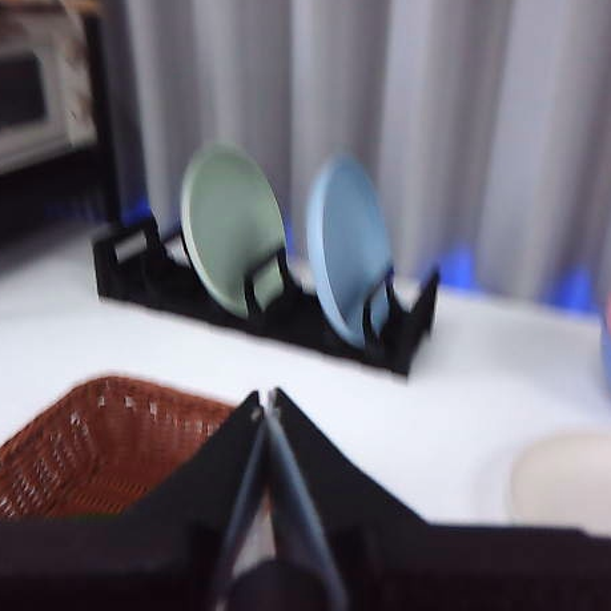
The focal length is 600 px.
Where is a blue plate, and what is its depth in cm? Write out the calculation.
Pixel: (346, 230)
Edge pixels: (330, 161), (363, 312)
Apparent span = sqrt((363 - 330)^2 + (312 - 161)^2) = 155 px
Actual span: about 16.8 cm
Distance from the camera = focal length * actual span / apparent span = 600 * 16.8 / 155 = 65.0 cm
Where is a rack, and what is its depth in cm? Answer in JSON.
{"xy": [148, 278], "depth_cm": 76.0}
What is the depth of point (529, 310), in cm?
78.0
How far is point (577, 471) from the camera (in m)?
0.496
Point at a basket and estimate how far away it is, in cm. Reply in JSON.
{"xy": [111, 441], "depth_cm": 49.5}
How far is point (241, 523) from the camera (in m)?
0.090
